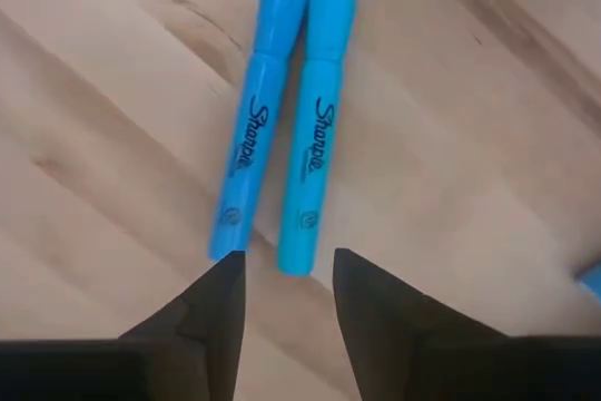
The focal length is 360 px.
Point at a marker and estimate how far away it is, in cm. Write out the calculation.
Position in the image: (313, 111)
Edge pixels: (293, 134), (333, 139)
Size in the image = √((333 − 293)² + (139 − 134)²) = 40 px
Actual size ≈ 1.6 cm
Distance = focal length × actual size ÷ size in the image = 360 × 1.6 ÷ 40 = 14.4 cm
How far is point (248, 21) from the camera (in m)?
0.150
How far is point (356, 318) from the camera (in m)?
0.086
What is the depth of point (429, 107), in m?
0.155
